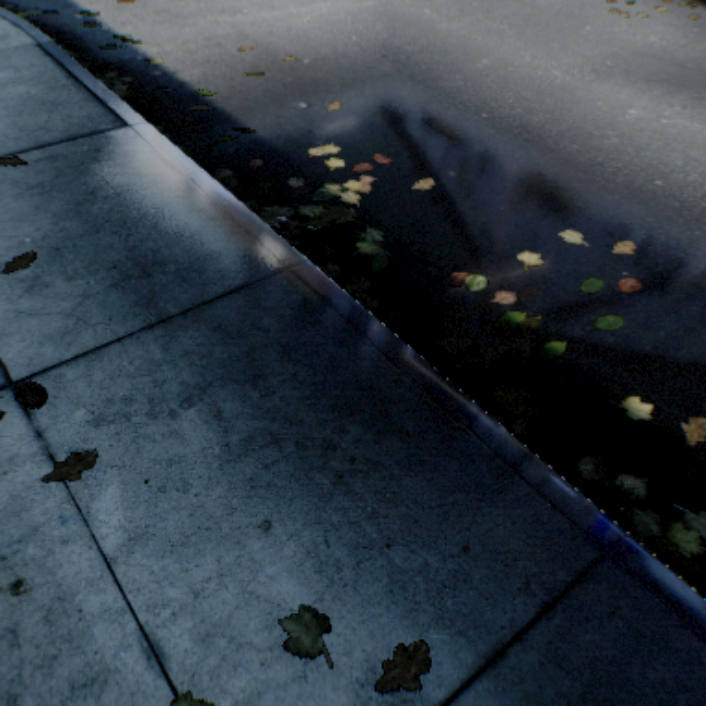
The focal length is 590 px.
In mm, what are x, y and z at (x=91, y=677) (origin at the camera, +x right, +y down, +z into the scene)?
(-733, 908, 1605)

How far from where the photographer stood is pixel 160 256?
2958 millimetres

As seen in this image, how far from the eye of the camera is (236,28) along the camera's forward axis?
5.94 m

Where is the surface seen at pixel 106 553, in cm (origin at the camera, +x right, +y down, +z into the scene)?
(-80, 65, 186)

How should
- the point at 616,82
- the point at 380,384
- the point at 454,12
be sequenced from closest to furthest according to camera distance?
the point at 380,384 → the point at 616,82 → the point at 454,12

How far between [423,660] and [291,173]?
125 inches

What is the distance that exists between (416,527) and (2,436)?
5.07 feet

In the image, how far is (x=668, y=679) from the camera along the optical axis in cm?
174

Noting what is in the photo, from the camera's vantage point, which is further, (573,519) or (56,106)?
(56,106)

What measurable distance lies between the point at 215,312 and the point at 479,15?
568 centimetres

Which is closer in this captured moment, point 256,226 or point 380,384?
point 380,384

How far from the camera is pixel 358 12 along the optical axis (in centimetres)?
654

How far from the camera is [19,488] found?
199 cm

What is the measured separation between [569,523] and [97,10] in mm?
6685

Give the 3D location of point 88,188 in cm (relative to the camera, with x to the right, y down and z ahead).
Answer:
(-153, -94, 335)

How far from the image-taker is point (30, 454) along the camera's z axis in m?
2.09

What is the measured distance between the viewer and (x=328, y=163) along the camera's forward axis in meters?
4.13

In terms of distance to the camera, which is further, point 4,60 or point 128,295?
point 4,60

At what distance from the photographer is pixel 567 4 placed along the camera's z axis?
7178mm

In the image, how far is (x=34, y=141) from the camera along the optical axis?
145 inches

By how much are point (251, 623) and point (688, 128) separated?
5.08 m

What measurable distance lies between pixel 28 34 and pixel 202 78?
1.52 m

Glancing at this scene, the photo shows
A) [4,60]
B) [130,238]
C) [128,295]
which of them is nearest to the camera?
[128,295]
